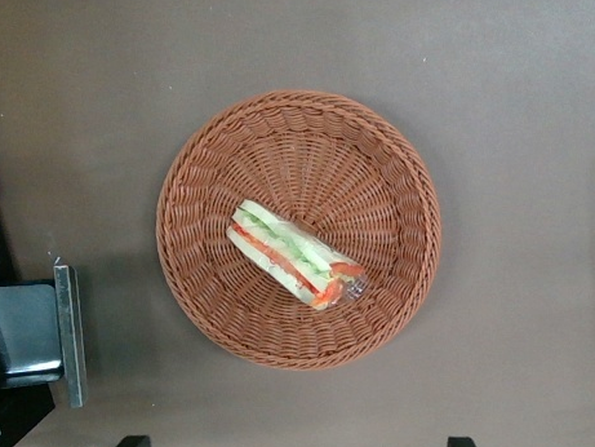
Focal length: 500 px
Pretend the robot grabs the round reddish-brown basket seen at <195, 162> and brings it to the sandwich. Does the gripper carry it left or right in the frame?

right

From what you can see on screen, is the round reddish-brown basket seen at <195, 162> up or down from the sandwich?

up

